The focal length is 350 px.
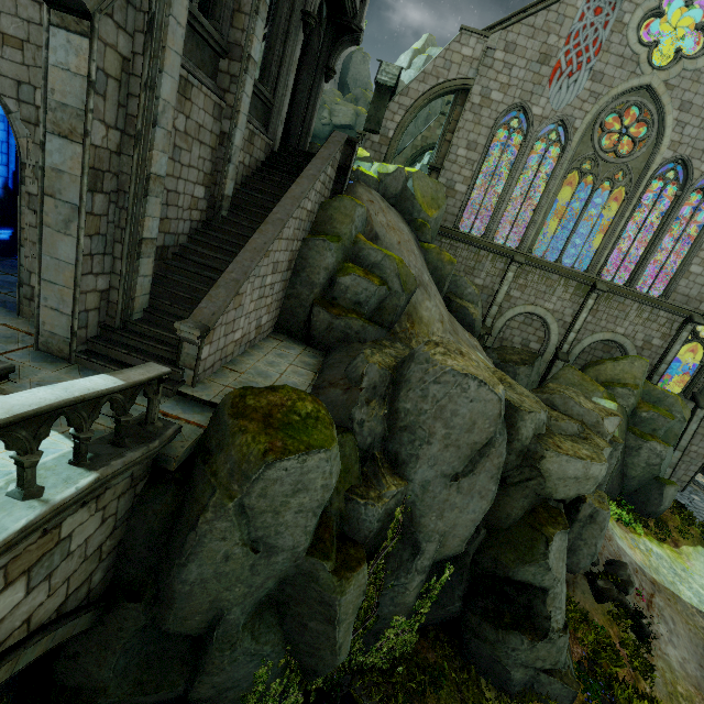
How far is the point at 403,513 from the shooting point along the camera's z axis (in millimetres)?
7992

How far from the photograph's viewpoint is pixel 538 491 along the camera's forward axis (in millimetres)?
9016

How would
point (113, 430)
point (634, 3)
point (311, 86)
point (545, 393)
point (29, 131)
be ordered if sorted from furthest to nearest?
1. point (634, 3)
2. point (311, 86)
3. point (545, 393)
4. point (29, 131)
5. point (113, 430)

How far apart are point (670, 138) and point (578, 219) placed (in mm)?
5435

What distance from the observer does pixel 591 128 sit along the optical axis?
18.8m

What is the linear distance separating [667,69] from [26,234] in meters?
27.4

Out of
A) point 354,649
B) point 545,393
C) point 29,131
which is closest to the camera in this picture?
point 29,131

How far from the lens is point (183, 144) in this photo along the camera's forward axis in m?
8.23

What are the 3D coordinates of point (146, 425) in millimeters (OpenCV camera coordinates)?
(-3333, 1188, 5719)

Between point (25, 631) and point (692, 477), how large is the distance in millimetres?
32784

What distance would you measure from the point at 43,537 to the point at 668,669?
59.5 feet

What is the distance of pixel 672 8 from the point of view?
20.2 metres

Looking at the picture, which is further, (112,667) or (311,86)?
(311,86)

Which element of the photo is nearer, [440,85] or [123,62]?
[123,62]

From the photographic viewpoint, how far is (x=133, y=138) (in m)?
6.59

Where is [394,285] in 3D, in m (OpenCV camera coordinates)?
(1.59, -2.49, 13.20)

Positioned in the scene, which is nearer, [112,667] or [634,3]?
[112,667]

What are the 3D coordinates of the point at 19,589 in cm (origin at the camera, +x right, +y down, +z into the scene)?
(-363, 259, 384)

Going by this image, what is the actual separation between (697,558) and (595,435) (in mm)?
14061

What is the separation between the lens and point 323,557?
6684 mm

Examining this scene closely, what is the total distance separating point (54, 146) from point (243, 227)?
4699 millimetres

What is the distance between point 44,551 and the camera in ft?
13.3

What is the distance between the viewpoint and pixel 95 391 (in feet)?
13.3
